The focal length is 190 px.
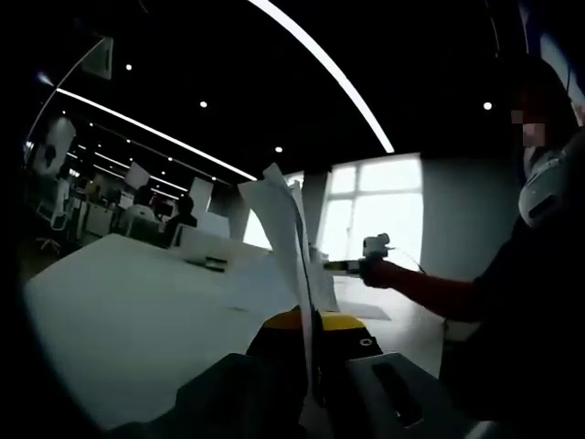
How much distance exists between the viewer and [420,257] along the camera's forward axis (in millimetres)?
2133

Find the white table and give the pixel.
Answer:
(119, 311)

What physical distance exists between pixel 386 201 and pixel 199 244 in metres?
2.572

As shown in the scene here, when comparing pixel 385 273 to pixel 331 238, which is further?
pixel 331 238

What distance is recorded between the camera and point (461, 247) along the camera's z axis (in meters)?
1.794

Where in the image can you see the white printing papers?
(285, 238)

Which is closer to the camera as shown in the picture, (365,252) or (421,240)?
(365,252)

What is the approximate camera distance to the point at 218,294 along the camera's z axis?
39.6 cm

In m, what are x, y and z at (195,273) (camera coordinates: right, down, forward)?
(-0.361, 0.172, 0.520)

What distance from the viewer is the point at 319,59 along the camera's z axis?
1.312 metres

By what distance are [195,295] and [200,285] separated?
0.316 feet

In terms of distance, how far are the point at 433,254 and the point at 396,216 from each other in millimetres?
775

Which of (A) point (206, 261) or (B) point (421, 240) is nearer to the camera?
(A) point (206, 261)

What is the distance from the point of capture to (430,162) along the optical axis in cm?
235.2

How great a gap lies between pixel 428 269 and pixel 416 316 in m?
1.973

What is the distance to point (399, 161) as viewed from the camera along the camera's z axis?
2.711 m

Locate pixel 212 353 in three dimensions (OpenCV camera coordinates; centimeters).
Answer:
(-10.3, 14.4, 15.1)

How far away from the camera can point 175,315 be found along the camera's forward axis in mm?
201

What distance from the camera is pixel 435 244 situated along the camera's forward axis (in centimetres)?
203.5
